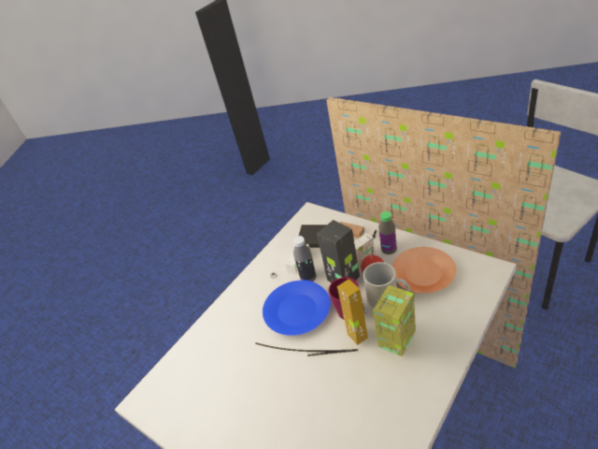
Which would the camera see as farther away: the box located at (395, 320) or the plate located at (424, 269)?
1) the plate 2) the box
1)
what depth is the spot at (365, 272) at
1) 3.50 m 2) 2.15 m 3) 1.32 m
3)
Which is at a greater distance from the camera, the spot at (73, 356) or the bottle located at (387, 234)?
1) the bottle located at (387, 234) 2) the spot at (73, 356)
2)
The spot at (301, 220) — depth?
1) 1.01 m 2) 0.37 m 3) 1.67 m 4) 0.61 m
3)
Find the distance between the box located at (395, 320) and the bottle located at (387, 234).
1) 1.65 m 2) 0.36 m 3) 0.77 m
2)
Compute the depth of the spot at (263, 316) in camera coordinates.
1) 6.31 m 2) 1.36 m 3) 2.27 m 4) 3.79 m
2)
What distance is there between the spot at (73, 356) and the spot at (359, 253)?
1) 1.85 m 2) 3.69 m
1)
Depth reading at the spot at (359, 253)?
1) 1.44 m 2) 0.74 m
1)
